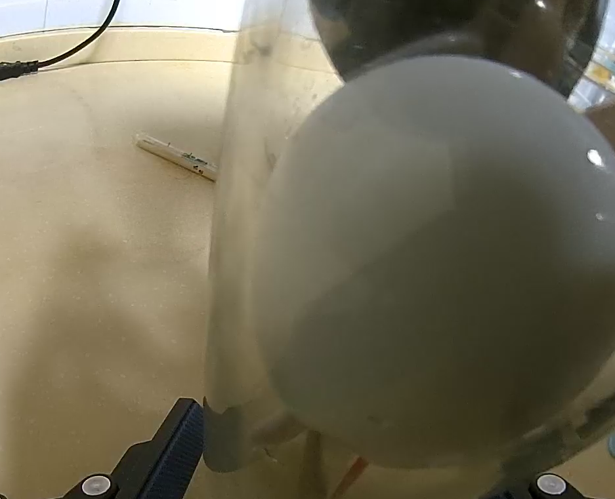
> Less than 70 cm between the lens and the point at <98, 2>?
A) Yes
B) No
A)
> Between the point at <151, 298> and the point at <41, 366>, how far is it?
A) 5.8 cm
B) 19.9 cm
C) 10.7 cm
A)
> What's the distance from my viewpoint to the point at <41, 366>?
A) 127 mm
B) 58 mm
A)
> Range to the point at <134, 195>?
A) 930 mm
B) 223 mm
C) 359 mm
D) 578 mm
B)
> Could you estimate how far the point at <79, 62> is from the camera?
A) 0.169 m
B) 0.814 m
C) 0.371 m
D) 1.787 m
C)
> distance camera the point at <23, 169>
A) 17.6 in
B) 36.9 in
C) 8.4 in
C)
